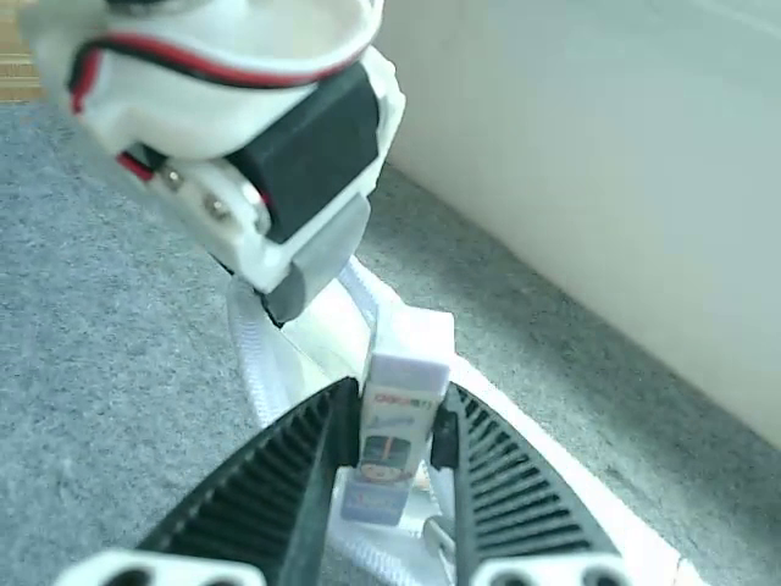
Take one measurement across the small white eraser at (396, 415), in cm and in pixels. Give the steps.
Physical size: about 1.7 cm
Endpoints: (362, 409), (433, 422)
Apparent size = sqrt((433 - 362)^2 + (422 - 409)^2) = 72 px
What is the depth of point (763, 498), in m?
0.363
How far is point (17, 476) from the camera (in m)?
0.268
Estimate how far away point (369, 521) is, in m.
0.155
